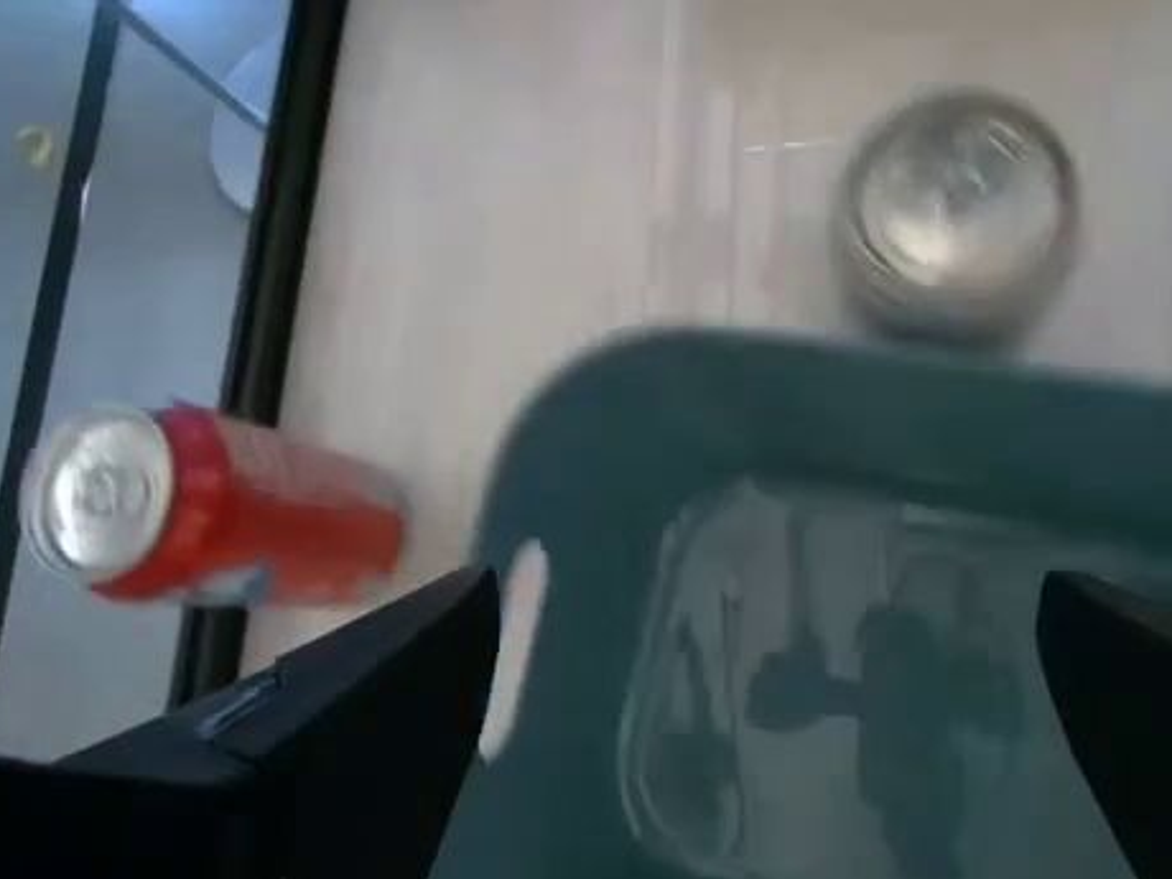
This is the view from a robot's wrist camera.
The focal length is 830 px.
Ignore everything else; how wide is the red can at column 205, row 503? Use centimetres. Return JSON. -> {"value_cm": 6.3}
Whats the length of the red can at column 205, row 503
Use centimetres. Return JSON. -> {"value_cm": 13.2}
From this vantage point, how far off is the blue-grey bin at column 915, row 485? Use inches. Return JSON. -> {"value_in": 11.7}
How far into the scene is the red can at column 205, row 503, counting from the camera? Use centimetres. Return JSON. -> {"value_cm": 25.0}
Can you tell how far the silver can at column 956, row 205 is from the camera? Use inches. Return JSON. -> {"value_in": 7.9}
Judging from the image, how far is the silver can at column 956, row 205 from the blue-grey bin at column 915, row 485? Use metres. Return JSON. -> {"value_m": 0.121}
